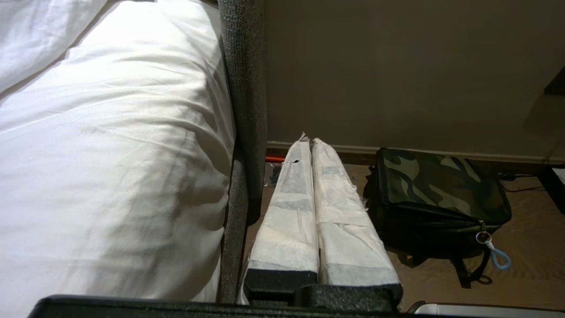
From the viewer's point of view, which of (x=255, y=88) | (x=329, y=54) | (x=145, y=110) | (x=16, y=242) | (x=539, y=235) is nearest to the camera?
(x=16, y=242)

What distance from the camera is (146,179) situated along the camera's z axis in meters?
0.247

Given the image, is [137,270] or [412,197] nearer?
[137,270]

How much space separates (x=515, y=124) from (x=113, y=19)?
3.360 feet

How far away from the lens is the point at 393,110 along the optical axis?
824 mm

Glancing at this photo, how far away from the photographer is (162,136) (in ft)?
0.922

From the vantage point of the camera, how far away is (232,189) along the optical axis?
0.537 m

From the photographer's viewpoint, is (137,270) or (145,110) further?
(145,110)

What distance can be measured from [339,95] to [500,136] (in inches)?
20.83

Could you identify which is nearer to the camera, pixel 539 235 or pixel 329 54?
pixel 329 54

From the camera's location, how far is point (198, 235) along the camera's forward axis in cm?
34.0

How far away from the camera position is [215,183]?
0.392m

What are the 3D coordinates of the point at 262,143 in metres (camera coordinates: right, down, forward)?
(-0.048, -0.047, 0.683)

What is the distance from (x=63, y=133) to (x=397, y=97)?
764 millimetres

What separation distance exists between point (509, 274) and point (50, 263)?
0.977m

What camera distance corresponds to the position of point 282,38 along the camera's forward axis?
0.685 m

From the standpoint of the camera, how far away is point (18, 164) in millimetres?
221

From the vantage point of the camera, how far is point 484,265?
683 millimetres

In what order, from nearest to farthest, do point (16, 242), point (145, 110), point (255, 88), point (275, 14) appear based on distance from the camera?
point (16, 242), point (145, 110), point (255, 88), point (275, 14)

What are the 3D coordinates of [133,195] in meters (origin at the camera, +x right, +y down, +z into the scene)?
(-0.121, 0.026, 0.230)

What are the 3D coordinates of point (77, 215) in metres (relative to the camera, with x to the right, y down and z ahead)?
(-0.147, 0.037, 0.203)

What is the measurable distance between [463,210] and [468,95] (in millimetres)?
319

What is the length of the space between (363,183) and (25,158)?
0.864 m
